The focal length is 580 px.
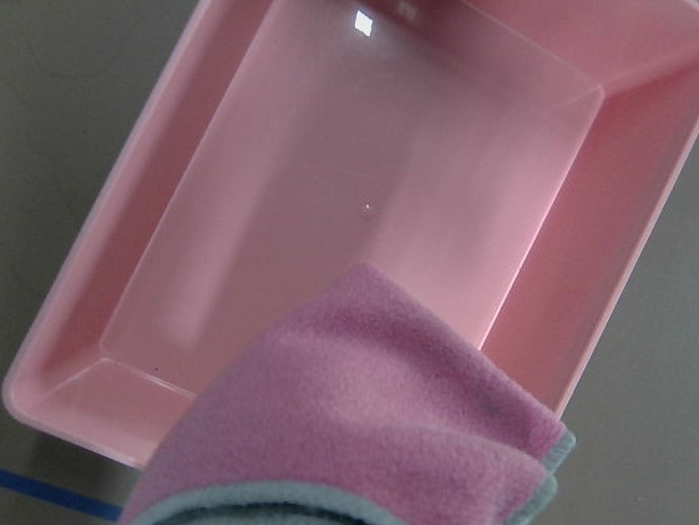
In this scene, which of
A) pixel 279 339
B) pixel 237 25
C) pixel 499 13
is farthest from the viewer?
pixel 499 13

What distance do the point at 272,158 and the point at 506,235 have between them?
6.40 inches

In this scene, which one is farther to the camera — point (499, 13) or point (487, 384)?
point (499, 13)

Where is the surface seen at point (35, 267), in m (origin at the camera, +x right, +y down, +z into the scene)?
(-0.187, 0.003, 0.347)

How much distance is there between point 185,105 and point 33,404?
158 mm

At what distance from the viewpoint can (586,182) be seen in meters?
0.367

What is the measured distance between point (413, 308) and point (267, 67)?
0.725 ft

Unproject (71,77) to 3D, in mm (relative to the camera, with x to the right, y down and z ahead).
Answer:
(-164, -109, 345)

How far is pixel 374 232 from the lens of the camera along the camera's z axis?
0.373 metres

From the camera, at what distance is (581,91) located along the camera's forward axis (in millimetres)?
389

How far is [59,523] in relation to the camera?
353mm

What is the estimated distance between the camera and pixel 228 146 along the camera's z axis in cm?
35.8

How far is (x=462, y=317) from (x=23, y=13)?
0.324 m

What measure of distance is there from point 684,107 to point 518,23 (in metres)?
0.118

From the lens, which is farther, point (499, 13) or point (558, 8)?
point (499, 13)

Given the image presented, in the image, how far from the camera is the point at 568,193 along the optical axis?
0.380 m

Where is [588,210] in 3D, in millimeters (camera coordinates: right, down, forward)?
(146, -32, 350)

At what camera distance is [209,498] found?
14.3 centimetres

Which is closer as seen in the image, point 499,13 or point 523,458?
point 523,458

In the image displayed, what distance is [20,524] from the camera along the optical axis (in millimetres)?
350

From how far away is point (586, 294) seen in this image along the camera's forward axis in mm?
314

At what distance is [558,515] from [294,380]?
0.321 m

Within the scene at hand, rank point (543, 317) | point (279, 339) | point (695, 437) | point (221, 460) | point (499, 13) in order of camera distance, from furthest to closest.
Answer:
point (695, 437), point (499, 13), point (543, 317), point (279, 339), point (221, 460)
